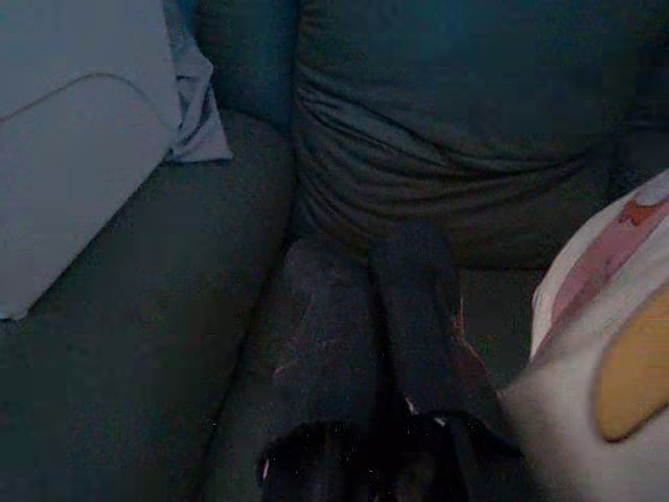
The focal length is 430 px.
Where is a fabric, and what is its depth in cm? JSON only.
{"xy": [119, 363], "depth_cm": 32.3}
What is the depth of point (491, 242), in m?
0.620
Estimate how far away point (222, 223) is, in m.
0.470
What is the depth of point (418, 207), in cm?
59.5
